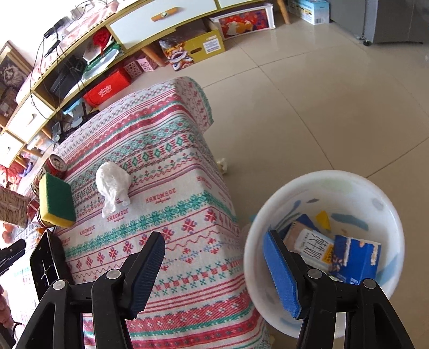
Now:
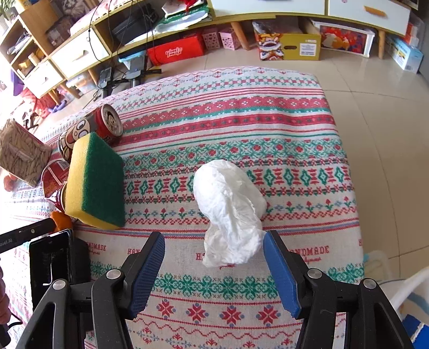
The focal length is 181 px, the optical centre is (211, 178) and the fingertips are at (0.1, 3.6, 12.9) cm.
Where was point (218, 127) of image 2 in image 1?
[110, 144]
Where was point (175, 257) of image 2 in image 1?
[99, 225]
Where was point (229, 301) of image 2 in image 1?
[124, 239]
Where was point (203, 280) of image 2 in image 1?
[112, 231]
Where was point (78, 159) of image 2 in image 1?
[42, 189]
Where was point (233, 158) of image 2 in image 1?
[117, 159]
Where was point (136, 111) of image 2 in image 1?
[72, 152]
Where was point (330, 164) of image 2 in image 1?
[173, 137]
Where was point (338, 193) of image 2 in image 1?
[178, 153]
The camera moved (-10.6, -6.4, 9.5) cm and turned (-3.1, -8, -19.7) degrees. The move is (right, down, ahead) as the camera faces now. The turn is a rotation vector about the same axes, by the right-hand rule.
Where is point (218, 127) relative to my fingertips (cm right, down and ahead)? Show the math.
Match in image 1: (110, 144)
Lens distortion: too large to triangulate
Depth ≈ 18.4 cm
Right of the camera ≈ 0.7 cm
Down from the camera ≈ -5.4 cm
From the fingertips = (right, down, depth) - fingertips = (0.7, -5.4, 18.4) - (0.1, 3.6, 12.9) = (0.6, -9.0, 5.5) cm
Between the fingers? no
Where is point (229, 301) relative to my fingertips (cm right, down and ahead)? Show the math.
Match in image 1: (124, 239)
Lens distortion: too large to triangulate
Depth ≈ 11.1 cm
Right of the camera ≈ 1.3 cm
Down from the camera ≈ 9.1 cm
From the fingertips = (right, down, depth) - fingertips = (1.3, 9.1, 11.1) - (0.1, 3.6, 12.9) = (1.2, 5.5, -1.8) cm
Between the fingers? no
